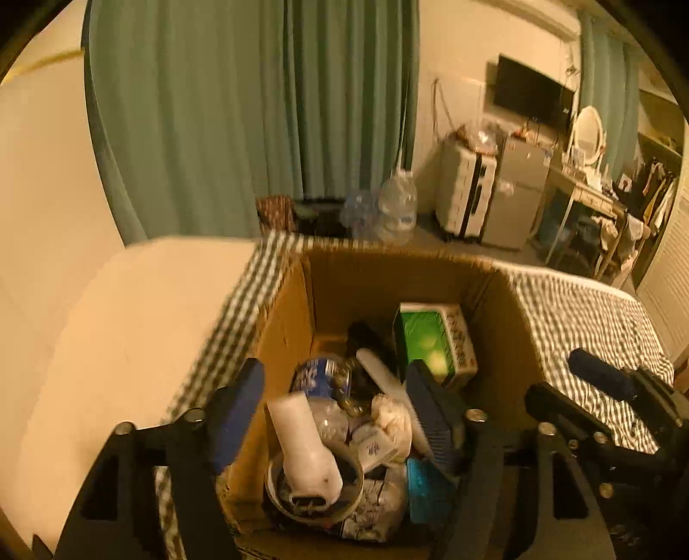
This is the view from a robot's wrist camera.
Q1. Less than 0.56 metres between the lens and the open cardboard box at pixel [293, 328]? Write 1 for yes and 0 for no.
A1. 1

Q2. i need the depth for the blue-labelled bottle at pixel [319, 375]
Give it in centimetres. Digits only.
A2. 24.7

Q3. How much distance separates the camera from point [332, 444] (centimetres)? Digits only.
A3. 20.5

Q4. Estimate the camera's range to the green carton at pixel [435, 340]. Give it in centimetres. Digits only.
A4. 25.7

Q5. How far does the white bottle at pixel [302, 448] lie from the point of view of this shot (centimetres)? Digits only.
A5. 17.5

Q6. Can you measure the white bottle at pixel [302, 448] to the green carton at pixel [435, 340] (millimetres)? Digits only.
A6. 167

